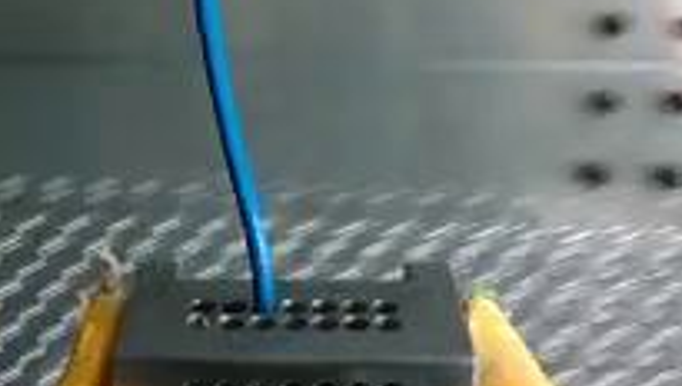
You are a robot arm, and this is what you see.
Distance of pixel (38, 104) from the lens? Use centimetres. 42cm
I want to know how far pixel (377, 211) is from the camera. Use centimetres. 43cm
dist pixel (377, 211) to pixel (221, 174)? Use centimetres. 7cm
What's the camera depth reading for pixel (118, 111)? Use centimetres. 42cm
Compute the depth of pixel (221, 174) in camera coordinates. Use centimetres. 42cm
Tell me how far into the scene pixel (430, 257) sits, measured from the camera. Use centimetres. 43cm
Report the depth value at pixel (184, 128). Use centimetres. 42cm
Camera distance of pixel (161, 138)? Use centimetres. 42cm
